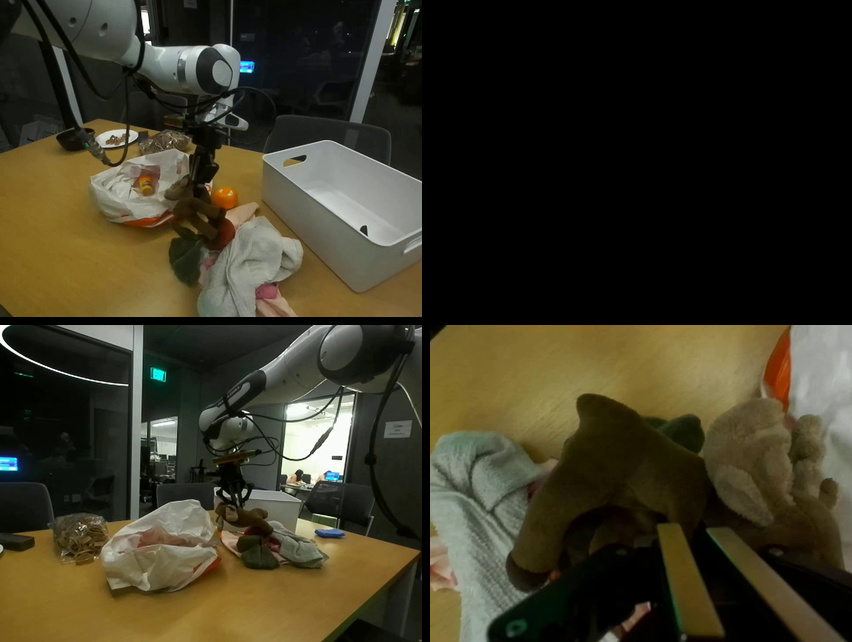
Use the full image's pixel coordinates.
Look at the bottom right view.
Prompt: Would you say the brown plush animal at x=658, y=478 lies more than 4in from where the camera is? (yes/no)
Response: Yes

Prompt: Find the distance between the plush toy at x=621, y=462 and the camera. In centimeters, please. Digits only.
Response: 14.8

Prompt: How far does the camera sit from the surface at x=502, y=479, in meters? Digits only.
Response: 0.272

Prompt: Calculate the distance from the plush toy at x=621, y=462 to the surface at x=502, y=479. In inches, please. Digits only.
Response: 6.6

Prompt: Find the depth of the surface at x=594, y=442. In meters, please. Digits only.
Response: 0.148

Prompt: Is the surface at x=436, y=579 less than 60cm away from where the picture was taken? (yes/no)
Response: Yes

